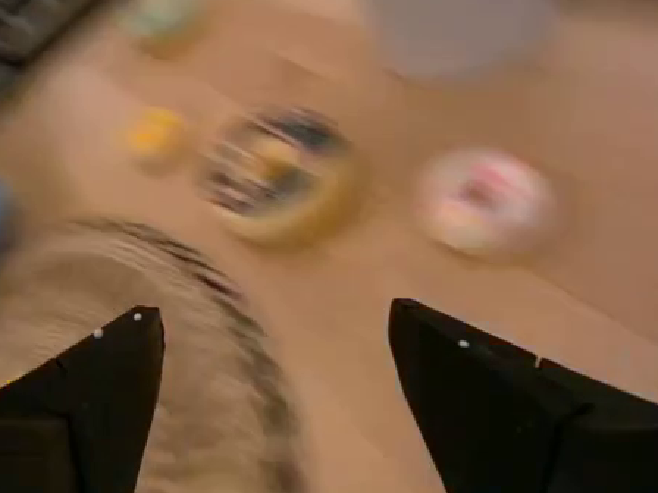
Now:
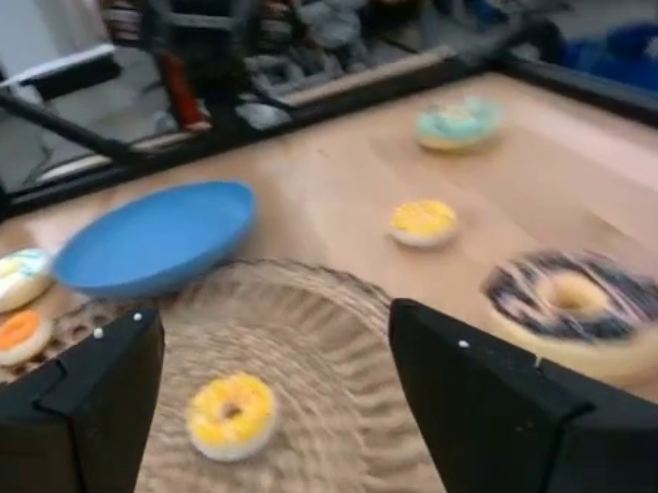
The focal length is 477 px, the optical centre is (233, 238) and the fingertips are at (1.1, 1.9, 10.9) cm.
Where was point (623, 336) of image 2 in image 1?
[309, 187]
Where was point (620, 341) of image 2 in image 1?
[308, 192]
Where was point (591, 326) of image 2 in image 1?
[286, 188]
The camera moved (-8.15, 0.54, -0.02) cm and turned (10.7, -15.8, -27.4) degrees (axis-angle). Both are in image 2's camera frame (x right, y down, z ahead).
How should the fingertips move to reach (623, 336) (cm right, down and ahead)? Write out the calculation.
Same point in image 1: (309, 187)
Lens distortion: small
With the camera's turn undone = (309, 187) rotated by (-10.7, 15.8, 27.4) degrees = (445, 351)
Shift in x = 445 - 623 = -178 px
Pixels from centre = 445 - 233 = 212 px
Depth = (focal length × move right - pixels from centre × move ahead) / shift = (477 × (-8.15) - 212 × (-0.02)) / (-178) = (-3887.55 - (-4.24)) / (-178) = -3883.31 / (-178) = 21.8 cm
Right of the camera ≈ 18.0 cm
Down from the camera ≈ 4.6 cm
From the fingertips = (right, down, depth) - fingertips = (18.0, 4.6, 21.8) - (1.1, 1.9, 10.9) = (16.9, 2.7, 10.9) cm
Between the fingers? no
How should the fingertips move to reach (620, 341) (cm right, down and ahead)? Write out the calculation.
Same point in image 1: (308, 192)
Lens distortion: small
With the camera's turn undone = (308, 192) rotated by (-10.7, 15.8, 27.4) degrees = (441, 355)
Shift in x = 441 - 620 = -179 px
Pixels from centre = 441 - 233 = 208 px
Depth = (focal length × move right - pixels from centre × move ahead) / shift = (477 × (-8.15) - 208 × (-0.02)) / (-179) = (-3887.55 - (-4.16)) / (-179) = -3883.39 / (-179) = 21.7 cm
Right of the camera ≈ 17.8 cm
Down from the camera ≈ 4.7 cm
From the fingertips = (right, down, depth) - fingertips = (17.8, 4.7, 21.7) - (1.1, 1.9, 10.9) = (16.7, 2.8, 10.8) cm
Between the fingers? no
